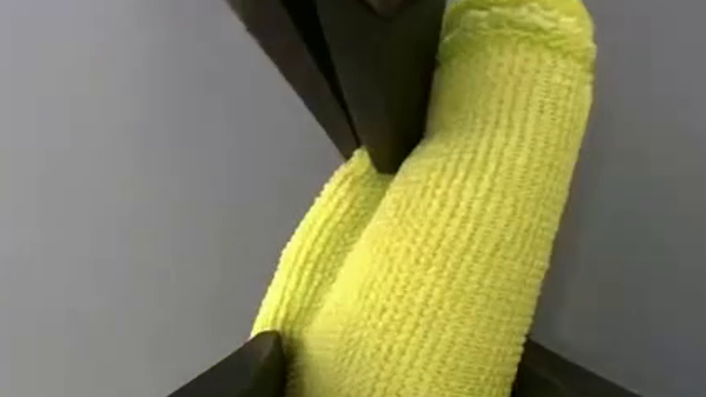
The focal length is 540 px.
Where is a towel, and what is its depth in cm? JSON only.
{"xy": [439, 279], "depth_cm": 8.8}
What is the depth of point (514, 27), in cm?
8.9
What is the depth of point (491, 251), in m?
0.088
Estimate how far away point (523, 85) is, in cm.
8.8
